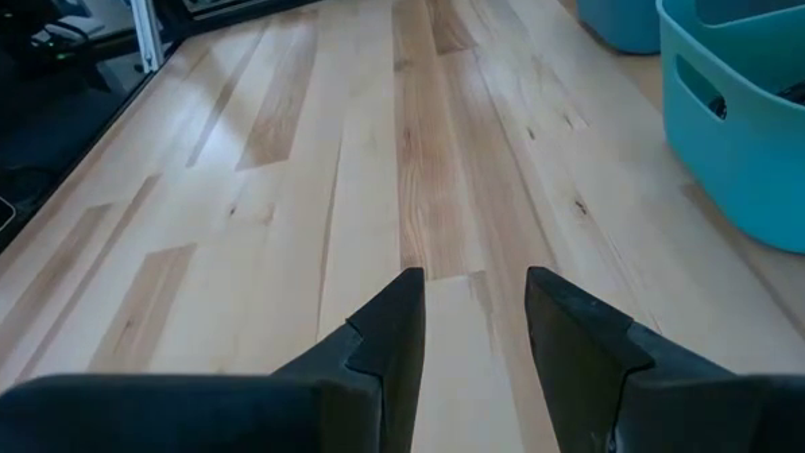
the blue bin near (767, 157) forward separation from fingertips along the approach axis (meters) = 0.063
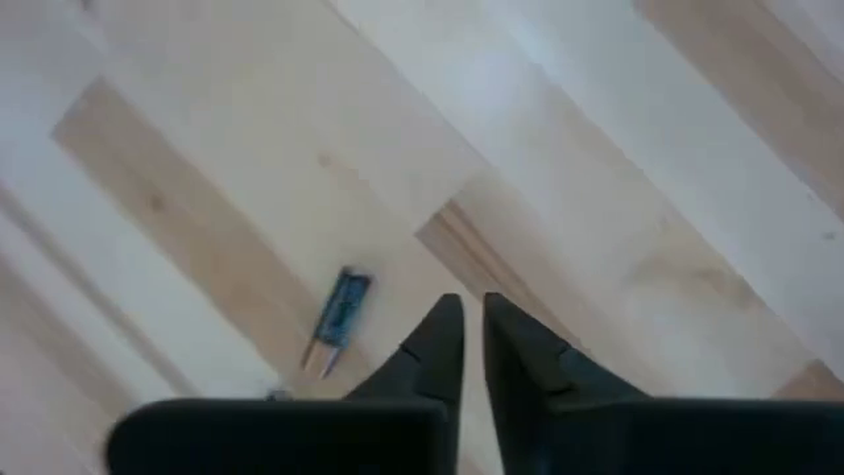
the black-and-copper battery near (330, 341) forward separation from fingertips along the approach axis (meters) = 0.070
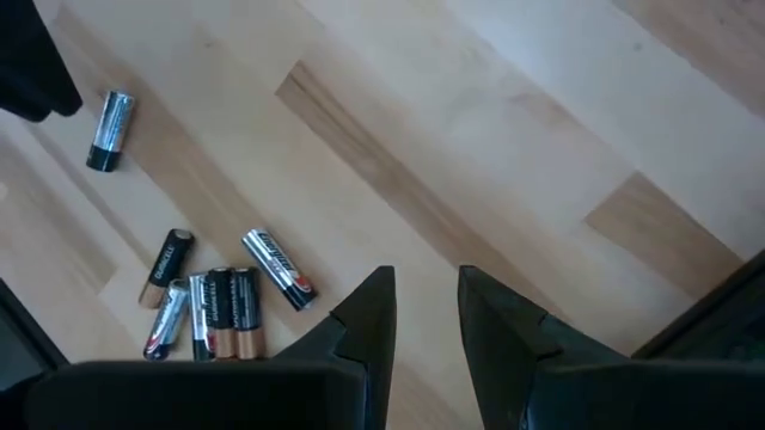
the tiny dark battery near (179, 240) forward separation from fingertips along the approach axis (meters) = 0.103
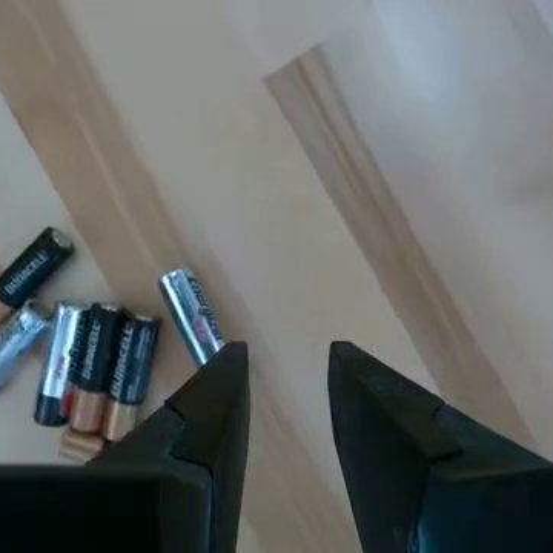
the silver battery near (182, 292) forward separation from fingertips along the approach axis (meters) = 0.072
